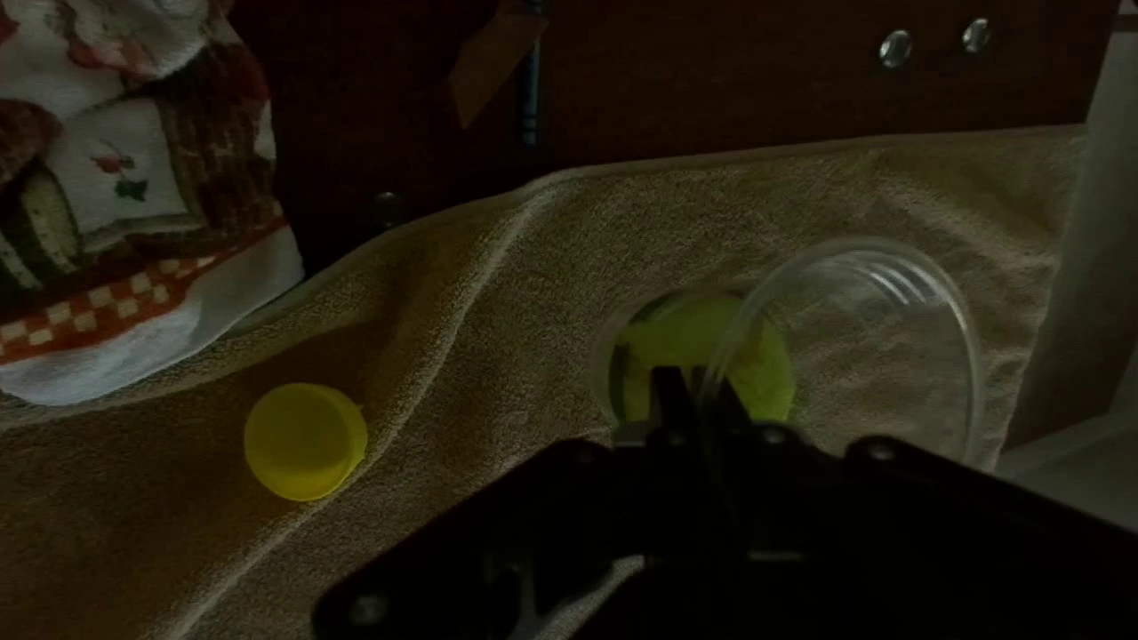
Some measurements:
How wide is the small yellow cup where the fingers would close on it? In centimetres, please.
~6.0 cm.

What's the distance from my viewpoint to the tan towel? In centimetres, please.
~36.2 cm.

